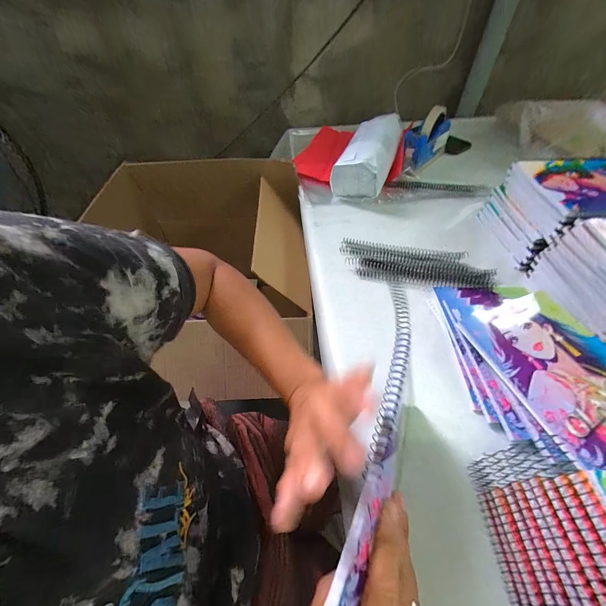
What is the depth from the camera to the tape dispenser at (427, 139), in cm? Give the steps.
Opposite edges: (445, 106), (405, 170)
Real span parallel to the image plane ≈ 18.1 cm
Apparent span = √((445 - 405)² + (170 - 106)²) = 75 px
Focal length ≈ 280 px
Depth = focal length · real span / apparent span = 280 · 18.1 / 75 = 67.6 cm
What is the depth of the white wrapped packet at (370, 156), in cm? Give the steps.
Opposite edges: (382, 115), (349, 199)
Real span parallel to the image plane ≈ 20.6 cm
Apparent span = √((382 - 349)² + (199 - 115)²) = 90 px
Depth = focal length · real span / apparent span = 280 · 20.6 / 90 = 64.1 cm
